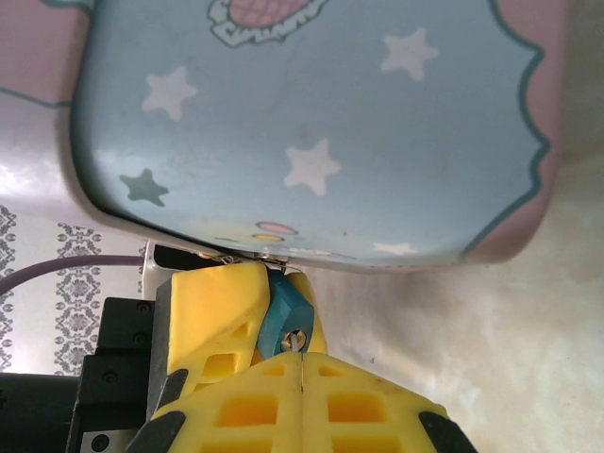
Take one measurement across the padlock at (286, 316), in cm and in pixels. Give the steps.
Real size ≈ 1.5 cm
Opposite edges: (266, 314), (314, 321)
Apparent size = sqrt((314 - 266)^2 + (321 - 314)^2) = 49 px
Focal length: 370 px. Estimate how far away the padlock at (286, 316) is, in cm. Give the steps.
Depth = focal length * real size / apparent size = 370 * 1.5 / 49 = 11.3 cm
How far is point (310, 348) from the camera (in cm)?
12.2
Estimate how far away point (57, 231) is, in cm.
64.9
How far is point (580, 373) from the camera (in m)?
0.107
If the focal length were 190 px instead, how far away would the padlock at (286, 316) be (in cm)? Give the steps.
Depth = focal length * real size / apparent size = 190 * 1.5 / 49 = 5.8 cm
